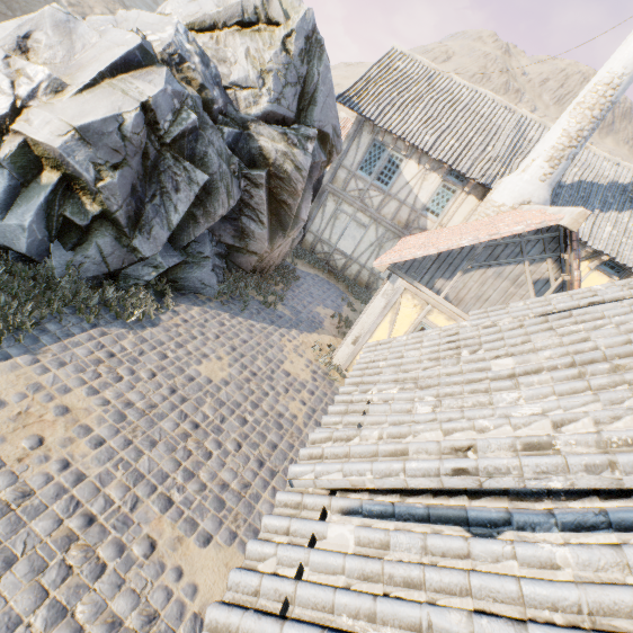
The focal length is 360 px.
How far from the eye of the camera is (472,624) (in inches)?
59.3

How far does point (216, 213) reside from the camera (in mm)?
8815

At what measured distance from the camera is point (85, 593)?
382 cm

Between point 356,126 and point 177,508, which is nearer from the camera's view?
point 177,508

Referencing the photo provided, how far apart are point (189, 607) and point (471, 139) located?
49.5 feet

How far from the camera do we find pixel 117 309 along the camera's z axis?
23.4ft

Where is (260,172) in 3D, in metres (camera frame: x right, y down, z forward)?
(-1.48, -3.79, 9.27)

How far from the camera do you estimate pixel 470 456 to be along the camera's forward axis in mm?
2145

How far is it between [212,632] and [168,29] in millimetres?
10964

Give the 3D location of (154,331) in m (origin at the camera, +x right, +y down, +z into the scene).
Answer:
(-3.35, 0.30, 7.33)

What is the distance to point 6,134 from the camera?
652cm

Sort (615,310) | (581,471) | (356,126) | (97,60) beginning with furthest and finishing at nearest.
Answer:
(356,126) → (97,60) → (615,310) → (581,471)

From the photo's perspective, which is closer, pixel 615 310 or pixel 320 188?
pixel 615 310

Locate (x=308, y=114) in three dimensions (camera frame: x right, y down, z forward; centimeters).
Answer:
(-26, -588, 1018)

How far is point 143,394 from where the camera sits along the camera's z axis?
19.8 ft

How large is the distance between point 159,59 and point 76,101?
7.77ft

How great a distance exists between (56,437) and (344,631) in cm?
487

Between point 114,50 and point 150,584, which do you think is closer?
point 150,584

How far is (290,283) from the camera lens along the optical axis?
12174 mm

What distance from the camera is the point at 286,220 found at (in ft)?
36.1

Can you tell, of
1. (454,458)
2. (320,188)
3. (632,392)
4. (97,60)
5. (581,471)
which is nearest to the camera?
(581,471)

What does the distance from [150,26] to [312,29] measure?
421 cm

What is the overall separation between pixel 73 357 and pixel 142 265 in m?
2.75
